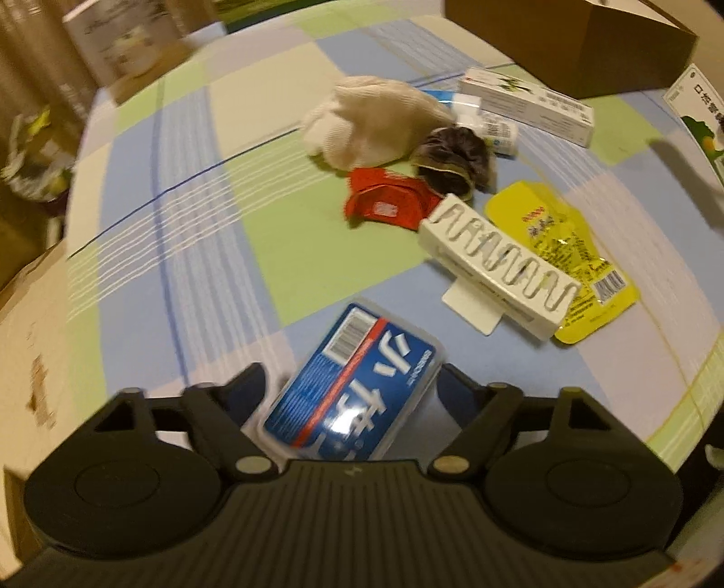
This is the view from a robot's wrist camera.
Q1. Estimate how far from the lens the white cloth at [376, 118] is. Round it.
A1. 20 cm

Q2. How far does the camera sit from the white carton at [525, 102]? Round it.
A2. 23 cm

Q3. Which of the checked tablecloth at [217, 217] and the blue plastic case at [353, 385] is at the front, depth-wise?
A3. The blue plastic case

Q4. Camera-to-dark pouch at [453, 154] range? Round it.
A4. 19 cm

Q5. The white comb-like clip at [498, 267] — depth? Round it.
A5. 15 cm

Q6. Guess how far the red packet at [385, 204] is from the lens. Round it.
A6. 21 cm

Q7. Camera-to-yellow packet at [561, 244] range? Round it.
A7. 17 cm

